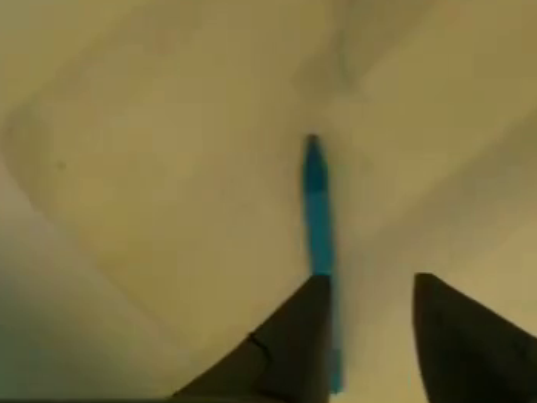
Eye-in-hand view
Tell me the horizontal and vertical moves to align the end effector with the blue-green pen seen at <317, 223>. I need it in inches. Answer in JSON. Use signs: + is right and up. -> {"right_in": -0.5, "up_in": 0.2}
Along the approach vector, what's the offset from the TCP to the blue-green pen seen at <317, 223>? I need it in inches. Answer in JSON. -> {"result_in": 1.3}
